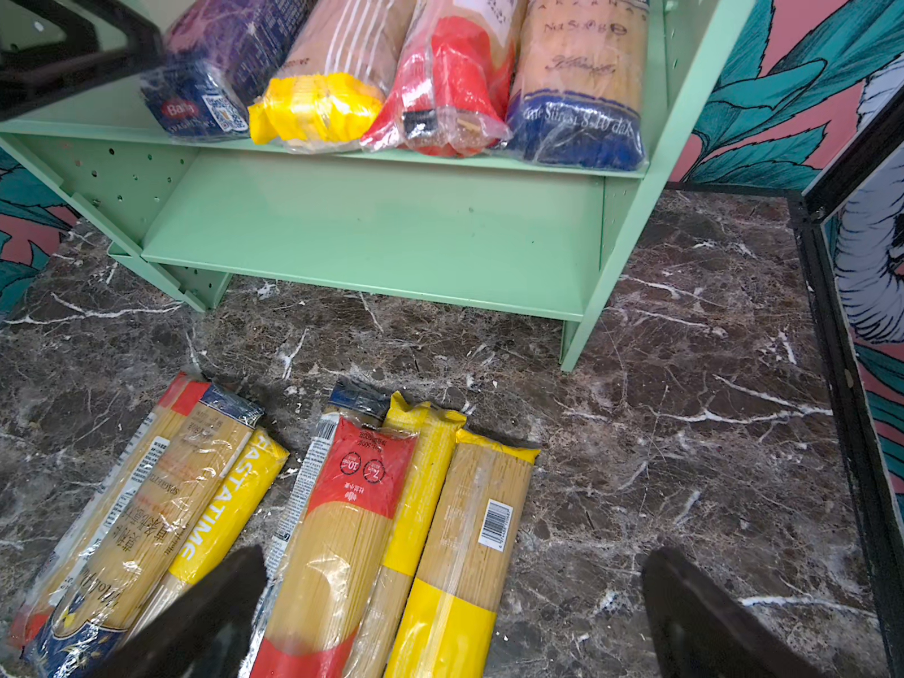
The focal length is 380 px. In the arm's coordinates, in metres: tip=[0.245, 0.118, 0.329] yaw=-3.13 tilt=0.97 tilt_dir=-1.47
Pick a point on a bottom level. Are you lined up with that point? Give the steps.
Bottom level: pixel (383, 235)
Going straight down, the gripper lands at: (485, 572)
Error right in the picture ≈ -0.090 m
Error up in the picture ≈ 0.292 m
Picture right, in the arm's axes = (cos(yaw), sin(yaw)) = (cos(-3.13), sin(-3.13)) = (-1.000, -0.012)
Picture up, in the arm's axes = (-sin(yaw), cos(yaw)) = (0.012, -1.000)
Move = error right × picture right + error up × picture up = -0.090 × (-1.000, -0.012) + 0.292 × (0.012, -1.000) = (0.094, -0.291) m
New position = tip + move = (0.245, 0.118) + (0.094, -0.291) = (0.339, -0.173) m
Length of the move = √(0.094² + (-0.291)²) = 0.306 m
Lined up (within 0.02 m)? 0.306 ≥ 0.02, so no
